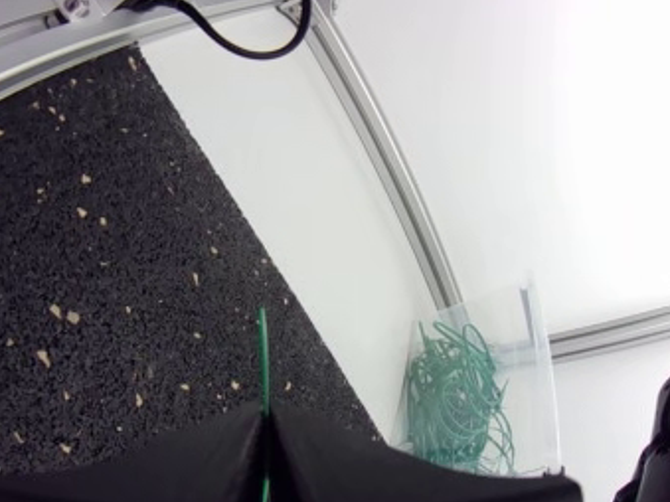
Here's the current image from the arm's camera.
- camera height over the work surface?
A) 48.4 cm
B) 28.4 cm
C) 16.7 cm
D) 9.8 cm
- C
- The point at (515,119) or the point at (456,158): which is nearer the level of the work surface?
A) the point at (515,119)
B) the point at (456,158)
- B
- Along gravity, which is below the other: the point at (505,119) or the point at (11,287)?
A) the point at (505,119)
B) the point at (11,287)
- B
